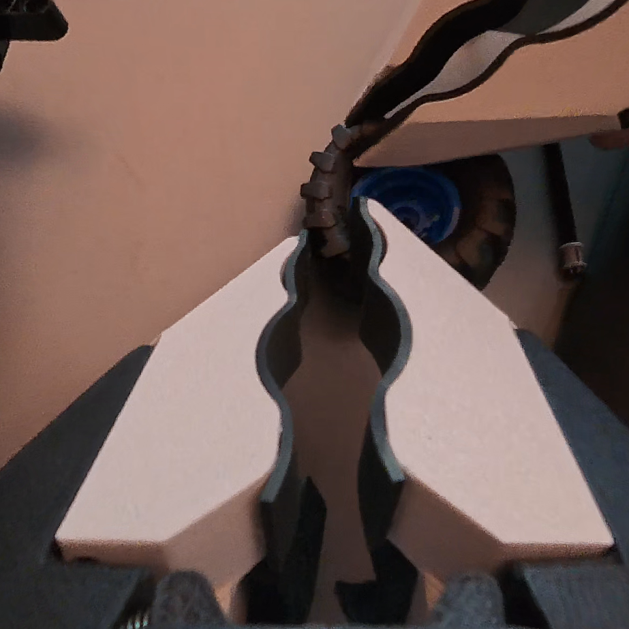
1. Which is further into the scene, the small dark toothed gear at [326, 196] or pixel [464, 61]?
Pixel [464, 61] lies farther out.
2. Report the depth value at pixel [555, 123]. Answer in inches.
That's 4.5 inches.
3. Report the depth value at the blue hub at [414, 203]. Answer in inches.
The depth is 5.8 inches.
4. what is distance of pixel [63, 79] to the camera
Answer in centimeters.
15.1 centimeters from the camera.
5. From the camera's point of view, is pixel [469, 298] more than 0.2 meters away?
Nope
